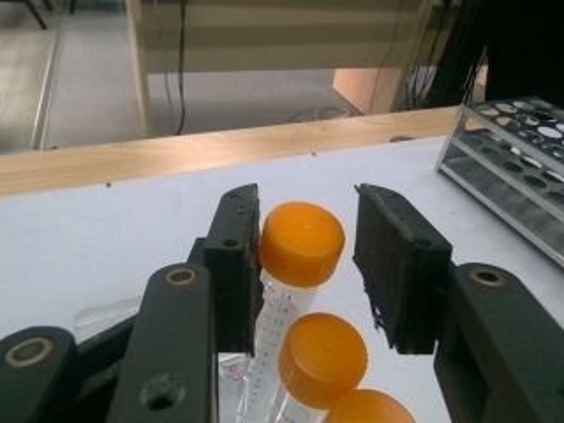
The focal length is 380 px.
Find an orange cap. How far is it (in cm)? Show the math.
Location: (302, 242)
Endpoints: (287, 284), (313, 205)
Apparent size = sqrt((313 - 287)^2 + (284 - 205)^2) = 83 px
Actual size: about 2.2 cm
Depth = focal length * actual size / apparent size = 380 * 2.2 / 83 = 10.1 cm
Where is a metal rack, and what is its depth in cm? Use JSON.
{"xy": [550, 171], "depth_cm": 31.0}
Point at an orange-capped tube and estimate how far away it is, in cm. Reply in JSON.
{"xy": [367, 406], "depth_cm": 8.2}
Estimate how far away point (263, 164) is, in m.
0.372
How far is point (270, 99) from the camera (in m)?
2.117
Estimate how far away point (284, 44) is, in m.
1.481
